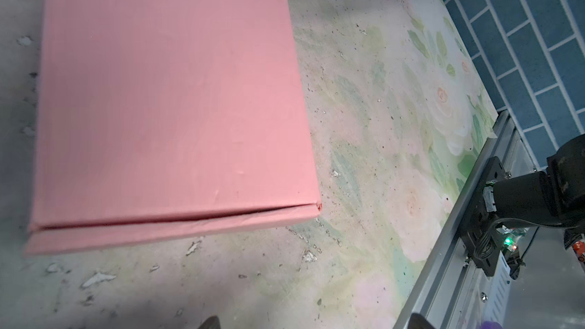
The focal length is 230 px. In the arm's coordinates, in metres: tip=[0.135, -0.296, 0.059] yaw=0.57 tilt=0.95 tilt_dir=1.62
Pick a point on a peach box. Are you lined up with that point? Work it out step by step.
Peach box: at (174, 144)
Where the gripper would land, going straight down: (258, 310)
Offset right in the picture ~ -0.056 m
Offset up in the picture ~ 0.064 m
Picture right, in the arm's axes = (cos(yaw), sin(yaw)) = (cos(0.57), sin(0.57)) = (0.842, 0.540)
Picture up, in the arm's axes = (-sin(yaw), cos(yaw)) = (-0.540, 0.842)
Move = offset right * picture right + offset up * picture up = -0.056 * (0.842, 0.540) + 0.064 * (-0.540, 0.842) = (-0.082, 0.024) m
New position = tip + move = (0.135, -0.296) + (-0.082, 0.024) = (0.053, -0.272) m
Distance to move = sqrt((-0.082)**2 + 0.024**2) = 0.085 m
Lined up (within 0.02 m)? 0.085 >= 0.02, so no
